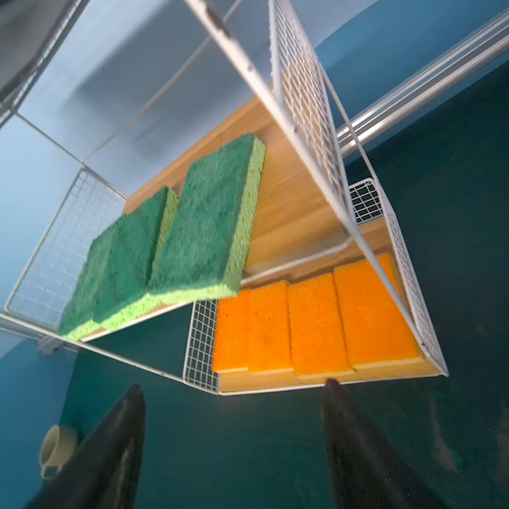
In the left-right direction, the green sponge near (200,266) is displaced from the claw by 0.017 meters to the left.
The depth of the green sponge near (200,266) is 0.184 meters.
